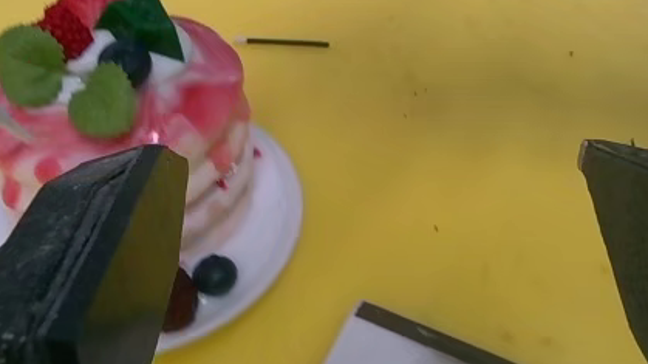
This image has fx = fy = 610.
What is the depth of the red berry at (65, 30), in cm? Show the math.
Physical size ≈ 1.6 cm
Edges: (46, 11), (84, 49)
Apparent size = √((84 - 46)² + (49 - 11)²) = 54 px
Distance from the camera = focal length × physical size / apparent size = 610 × 1.6 / 54 = 18.1 cm
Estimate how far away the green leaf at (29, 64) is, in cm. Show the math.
Physical size ≈ 2.2 cm
Edges: (29, 27), (29, 106)
Apparent size = 106 - 27 = 79 px
Distance from the camera = focal length × physical size / apparent size = 610 × 2.2 / 79 = 17.0 cm
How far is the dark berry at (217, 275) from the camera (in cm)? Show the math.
Physical size ≈ 1.4 cm
Edges: (194, 275), (237, 275)
Apparent size = 237 - 194 = 43 px
Distance from the camera = focal length × physical size / apparent size = 610 × 1.4 / 43 = 19.9 cm
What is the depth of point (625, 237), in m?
0.088
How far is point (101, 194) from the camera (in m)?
0.074
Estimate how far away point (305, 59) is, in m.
0.329
